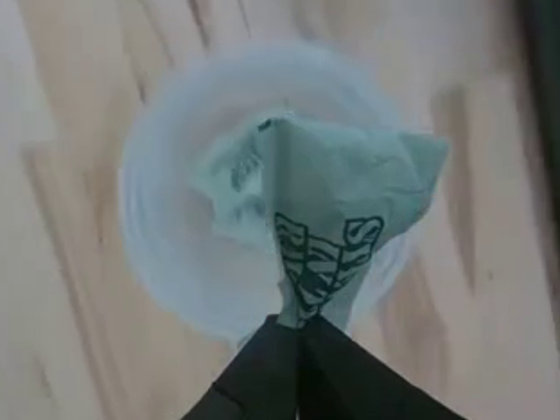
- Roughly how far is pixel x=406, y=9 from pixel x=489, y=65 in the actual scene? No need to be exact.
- 0.05 m.
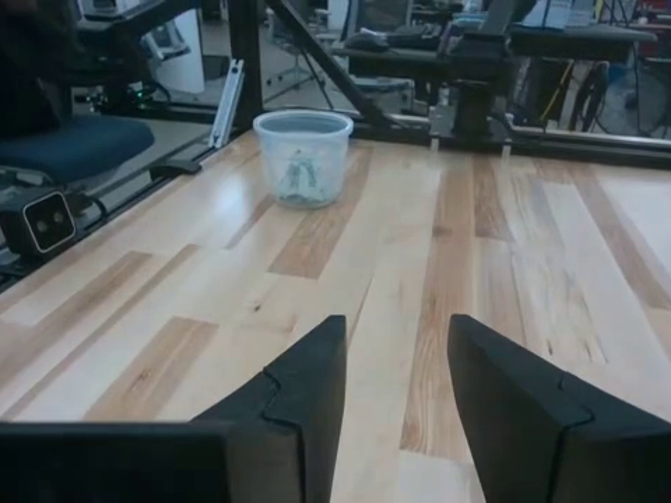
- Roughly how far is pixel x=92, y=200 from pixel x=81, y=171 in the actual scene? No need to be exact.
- 0.97 m.
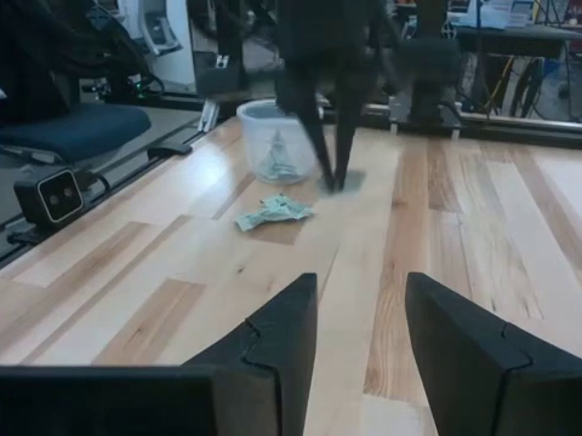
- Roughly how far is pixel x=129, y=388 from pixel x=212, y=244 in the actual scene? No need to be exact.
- 0.35 m.
